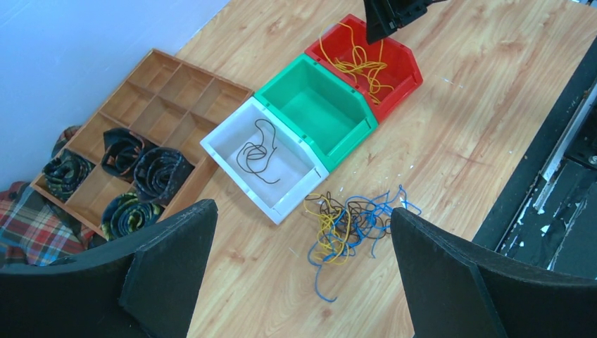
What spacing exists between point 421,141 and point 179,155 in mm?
416

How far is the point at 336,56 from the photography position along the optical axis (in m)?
0.60

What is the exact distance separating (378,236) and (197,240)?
40.3 cm

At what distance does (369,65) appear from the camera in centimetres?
57.4

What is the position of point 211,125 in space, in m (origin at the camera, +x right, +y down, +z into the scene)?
(-0.177, -0.089, 0.581)

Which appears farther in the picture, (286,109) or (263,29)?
(263,29)

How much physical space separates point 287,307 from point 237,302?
0.266ft

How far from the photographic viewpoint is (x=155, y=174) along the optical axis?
20.28 inches

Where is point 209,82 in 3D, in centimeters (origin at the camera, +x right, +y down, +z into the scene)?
(-18.1, -17.2, 58.2)

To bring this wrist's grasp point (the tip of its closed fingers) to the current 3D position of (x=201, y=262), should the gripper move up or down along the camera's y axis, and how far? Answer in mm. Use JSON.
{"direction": "down", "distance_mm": 20}

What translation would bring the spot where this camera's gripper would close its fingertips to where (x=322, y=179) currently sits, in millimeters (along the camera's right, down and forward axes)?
(31, -7, 353)

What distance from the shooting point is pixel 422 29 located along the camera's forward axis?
619 mm

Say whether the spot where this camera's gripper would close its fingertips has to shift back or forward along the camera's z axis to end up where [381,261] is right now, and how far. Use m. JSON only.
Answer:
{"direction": "forward", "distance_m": 0.324}

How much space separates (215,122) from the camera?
56.7cm

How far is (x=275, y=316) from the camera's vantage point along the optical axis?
1.528 ft

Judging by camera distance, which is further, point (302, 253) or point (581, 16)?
point (581, 16)

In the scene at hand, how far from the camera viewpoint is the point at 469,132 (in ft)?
1.73

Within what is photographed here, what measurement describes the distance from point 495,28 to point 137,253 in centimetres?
73.6

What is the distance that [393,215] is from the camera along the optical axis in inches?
5.71

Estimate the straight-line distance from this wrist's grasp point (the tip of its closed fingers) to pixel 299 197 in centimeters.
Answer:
34.4

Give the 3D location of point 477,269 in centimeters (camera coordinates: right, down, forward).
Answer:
(4.4, 2.4, 7.6)

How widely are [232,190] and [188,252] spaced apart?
1.452 feet

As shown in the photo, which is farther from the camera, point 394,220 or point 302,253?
point 302,253

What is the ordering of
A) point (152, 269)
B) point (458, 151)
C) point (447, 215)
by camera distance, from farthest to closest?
point (458, 151), point (447, 215), point (152, 269)

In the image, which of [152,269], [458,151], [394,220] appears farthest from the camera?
[458,151]

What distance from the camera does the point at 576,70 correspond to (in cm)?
54.4

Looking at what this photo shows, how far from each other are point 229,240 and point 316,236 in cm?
15.0
